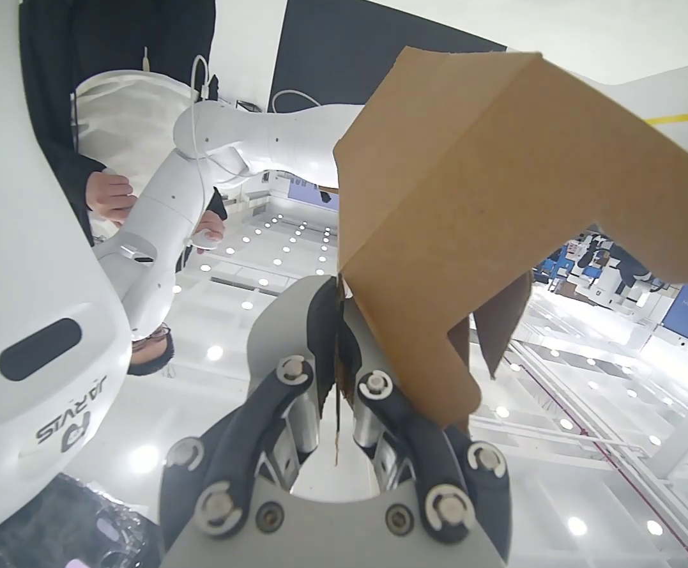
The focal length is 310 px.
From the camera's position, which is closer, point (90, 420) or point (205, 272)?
point (90, 420)

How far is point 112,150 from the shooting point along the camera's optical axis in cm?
63.8

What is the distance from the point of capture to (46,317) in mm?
215

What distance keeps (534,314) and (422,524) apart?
911.4 cm

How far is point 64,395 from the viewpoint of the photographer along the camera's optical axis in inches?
8.09

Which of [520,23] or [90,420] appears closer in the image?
[90,420]

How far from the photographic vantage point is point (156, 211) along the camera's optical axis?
17.60 inches

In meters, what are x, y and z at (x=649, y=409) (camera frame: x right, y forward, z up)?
(6.504, 6.027, -2.643)

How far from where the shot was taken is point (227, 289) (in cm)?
862.9

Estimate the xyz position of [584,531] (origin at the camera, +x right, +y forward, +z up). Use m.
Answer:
(4.296, 4.840, -4.362)

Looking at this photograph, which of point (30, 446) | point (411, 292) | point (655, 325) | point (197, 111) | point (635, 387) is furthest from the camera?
point (635, 387)

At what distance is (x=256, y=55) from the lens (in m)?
3.057

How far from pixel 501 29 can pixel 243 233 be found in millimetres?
9782

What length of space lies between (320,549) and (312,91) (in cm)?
122.0

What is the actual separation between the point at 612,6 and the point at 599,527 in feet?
25.415

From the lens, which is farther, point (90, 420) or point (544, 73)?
point (90, 420)

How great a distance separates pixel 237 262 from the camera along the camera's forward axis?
903.9cm

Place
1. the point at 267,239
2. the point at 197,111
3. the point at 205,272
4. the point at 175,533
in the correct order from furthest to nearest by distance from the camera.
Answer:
the point at 267,239 → the point at 205,272 → the point at 197,111 → the point at 175,533

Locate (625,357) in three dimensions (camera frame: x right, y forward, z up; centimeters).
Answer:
(622.1, 648.6, -160.3)

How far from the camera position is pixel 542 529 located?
4.902m

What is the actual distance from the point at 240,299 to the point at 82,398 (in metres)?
8.832

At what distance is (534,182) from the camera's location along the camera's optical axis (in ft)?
0.248

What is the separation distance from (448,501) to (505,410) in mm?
8842
